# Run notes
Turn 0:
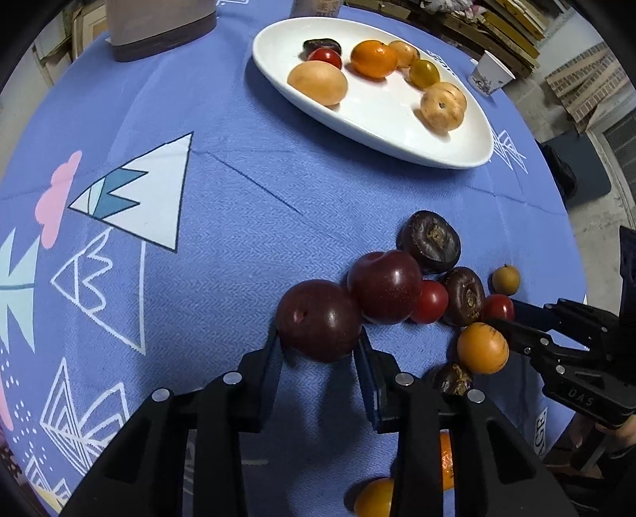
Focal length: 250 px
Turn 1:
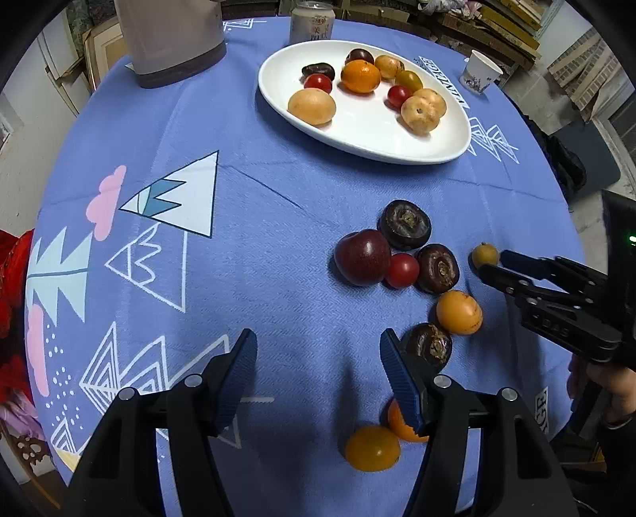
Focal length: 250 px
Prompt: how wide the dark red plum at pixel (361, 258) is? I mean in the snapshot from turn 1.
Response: 4.0 centimetres.

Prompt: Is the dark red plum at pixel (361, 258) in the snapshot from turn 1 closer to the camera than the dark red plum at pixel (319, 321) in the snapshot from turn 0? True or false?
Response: False.

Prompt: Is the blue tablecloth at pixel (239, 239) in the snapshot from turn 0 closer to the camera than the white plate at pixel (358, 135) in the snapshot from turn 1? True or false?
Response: True.

